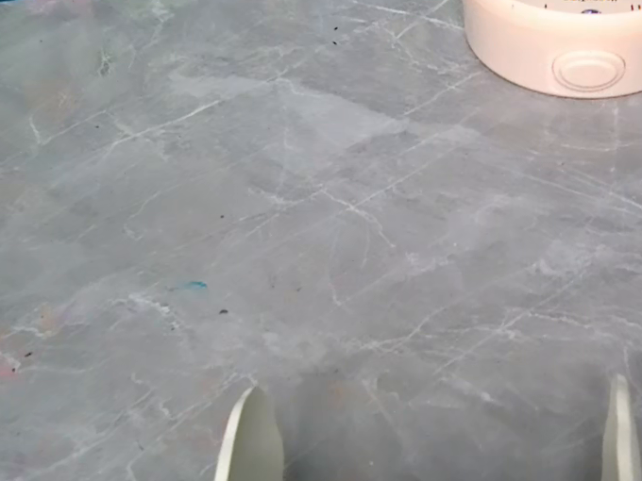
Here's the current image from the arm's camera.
[INFO] sensor-to-pixel x=92, y=39 distance (mm): 389
[INFO] pixel x=141, y=246 depth (mm): 274
[INFO] distant one of pixel x=354, y=56, pixel x=355, y=237: pixel x=354, y=56
[INFO] pixel x=218, y=200 observed depth (mm): 282
[INFO] depth at pixel x=629, y=185 (mm): 235
[INFO] line length pixel x=218, y=200 to pixel x=141, y=246 (mm): 33
[INFO] line length pixel x=411, y=233 to pixel x=92, y=39 (mm): 231
[INFO] est. distance pixel x=354, y=56 to pixel x=629, y=185 (mm): 157
